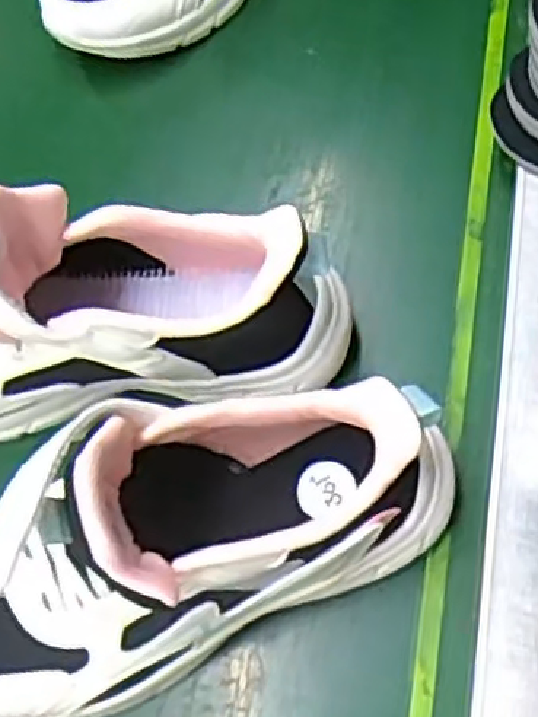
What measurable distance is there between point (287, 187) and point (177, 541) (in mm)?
210

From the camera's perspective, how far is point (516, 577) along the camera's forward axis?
16.38 inches

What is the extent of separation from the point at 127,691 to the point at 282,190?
0.890 ft

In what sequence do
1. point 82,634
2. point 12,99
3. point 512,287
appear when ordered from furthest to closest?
1. point 12,99
2. point 512,287
3. point 82,634

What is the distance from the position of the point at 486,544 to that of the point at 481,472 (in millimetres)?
35

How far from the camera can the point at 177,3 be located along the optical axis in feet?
1.799

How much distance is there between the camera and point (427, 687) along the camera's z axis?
1.420 feet

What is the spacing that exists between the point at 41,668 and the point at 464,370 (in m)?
0.237

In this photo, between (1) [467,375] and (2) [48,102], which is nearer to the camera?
(1) [467,375]

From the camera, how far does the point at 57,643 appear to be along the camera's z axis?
41.1 cm

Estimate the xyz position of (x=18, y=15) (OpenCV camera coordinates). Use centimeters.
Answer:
(-15.4, -21.2, 58.4)

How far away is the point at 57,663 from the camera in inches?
16.23

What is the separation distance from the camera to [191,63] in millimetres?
579

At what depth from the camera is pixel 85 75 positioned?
0.569 meters

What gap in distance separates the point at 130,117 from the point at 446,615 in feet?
1.110

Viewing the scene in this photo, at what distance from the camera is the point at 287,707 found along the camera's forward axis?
43.7cm

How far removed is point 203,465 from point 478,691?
155 mm

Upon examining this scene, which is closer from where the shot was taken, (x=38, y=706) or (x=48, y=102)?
(x=38, y=706)

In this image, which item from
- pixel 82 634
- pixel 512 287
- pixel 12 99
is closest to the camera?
pixel 82 634

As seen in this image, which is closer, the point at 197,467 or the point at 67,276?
the point at 197,467

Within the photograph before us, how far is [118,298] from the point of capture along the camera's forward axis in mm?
503

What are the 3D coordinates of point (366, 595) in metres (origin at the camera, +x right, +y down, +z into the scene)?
(0.046, 0.110, 0.447)

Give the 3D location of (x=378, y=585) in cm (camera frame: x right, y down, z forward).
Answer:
(5.2, 10.6, 44.9)
